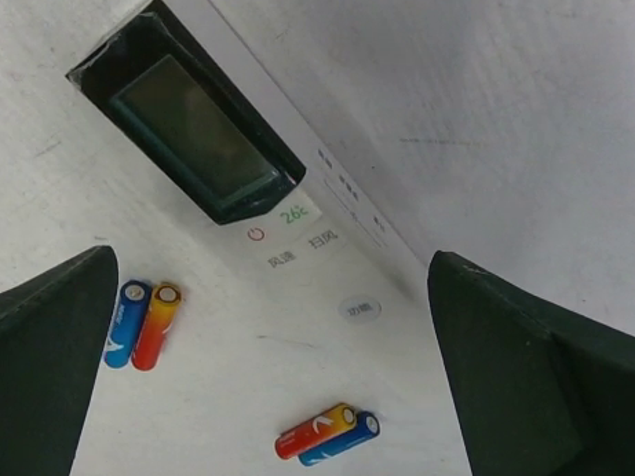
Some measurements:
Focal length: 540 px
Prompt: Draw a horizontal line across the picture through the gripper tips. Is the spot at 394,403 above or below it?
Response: Below

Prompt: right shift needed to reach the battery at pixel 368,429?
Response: Yes

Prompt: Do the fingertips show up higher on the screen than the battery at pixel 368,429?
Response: Yes

